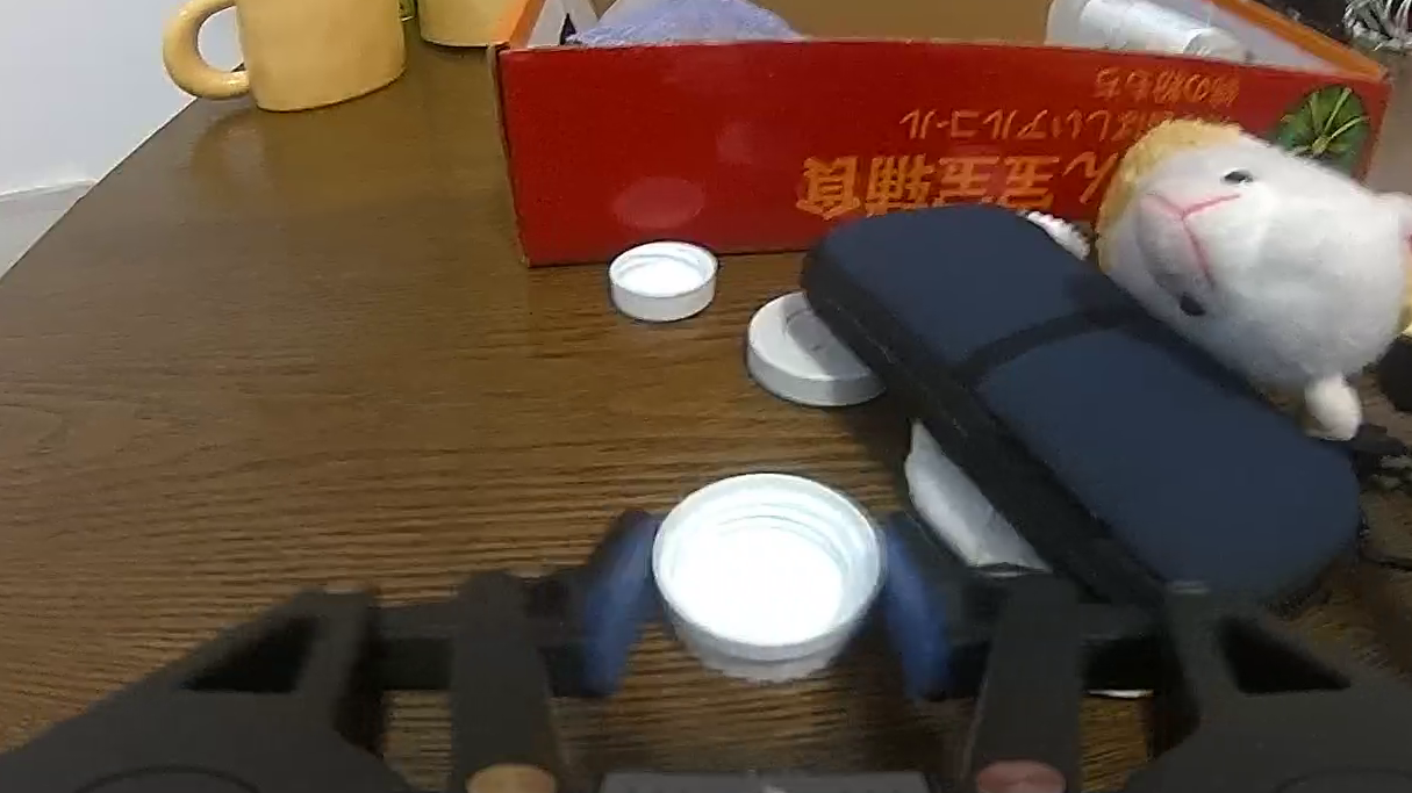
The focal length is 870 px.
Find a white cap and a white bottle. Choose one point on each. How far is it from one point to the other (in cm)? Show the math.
White cap: at (769, 579), depth ≈ 12.7 cm
White bottle: at (1135, 22), depth ≈ 32.2 cm
Gap across the image ≈ 22.3 cm
Depth gap = 32.2 − 12.7 = 19.5 cm
Straight-line distance = √(gap across the image² + depth gap²) = √(22.3² + 19.5²) = 29.6 cm
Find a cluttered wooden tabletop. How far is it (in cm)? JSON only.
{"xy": [194, 359], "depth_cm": 22.4}
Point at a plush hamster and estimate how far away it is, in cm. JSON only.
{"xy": [1263, 266], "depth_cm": 14.4}
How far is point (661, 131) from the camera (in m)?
0.243
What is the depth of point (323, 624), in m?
0.083
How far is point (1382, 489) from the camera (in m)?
0.183
